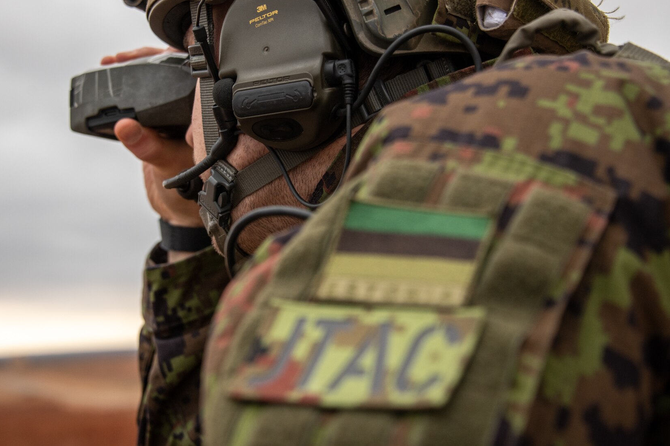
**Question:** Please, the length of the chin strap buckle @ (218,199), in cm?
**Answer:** approximately 5.3 cm

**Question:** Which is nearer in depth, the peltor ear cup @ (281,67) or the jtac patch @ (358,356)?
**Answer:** the jtac patch

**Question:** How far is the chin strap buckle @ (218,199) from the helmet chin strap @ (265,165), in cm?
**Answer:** approximately 4.3 cm

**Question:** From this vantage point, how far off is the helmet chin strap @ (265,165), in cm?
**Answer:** approximately 63.2 cm

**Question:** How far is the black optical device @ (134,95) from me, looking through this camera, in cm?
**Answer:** approximately 81.2 cm

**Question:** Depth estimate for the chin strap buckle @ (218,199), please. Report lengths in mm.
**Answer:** approximately 653 mm

